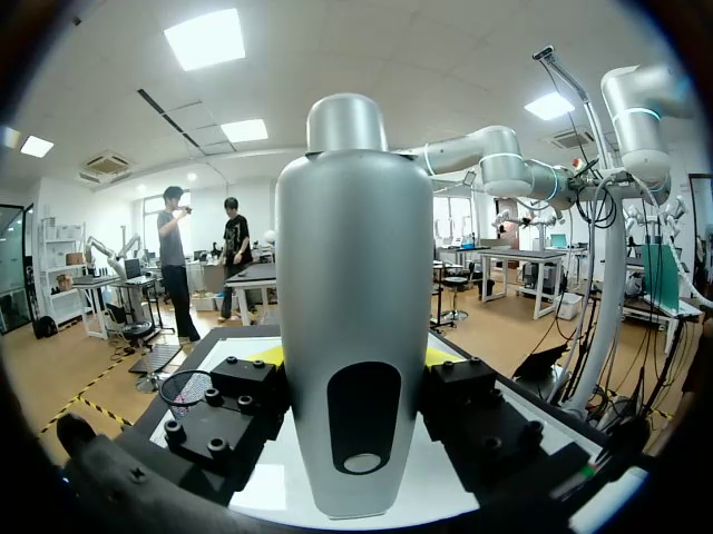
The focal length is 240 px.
I want the depth gap: how far behind the point at (x=284, y=147) is the point at (x=513, y=209)? [m] Round it. Answer: 1.6 m.
Can you tell if the point at (x=499, y=245) is more than 9 m away from the camera? Answer: No.
Need depth of the point at (x=553, y=248) from the camera. [m] Round it. Answer: 3.1 m.
Tell me the distance from the viewpoint to the point at (x=388, y=126). [m] Round it. Answer: 3.0 m.
Please report the distance between the lens and the point at (x=282, y=76). [m] Round it. Answer: 1.7 m.
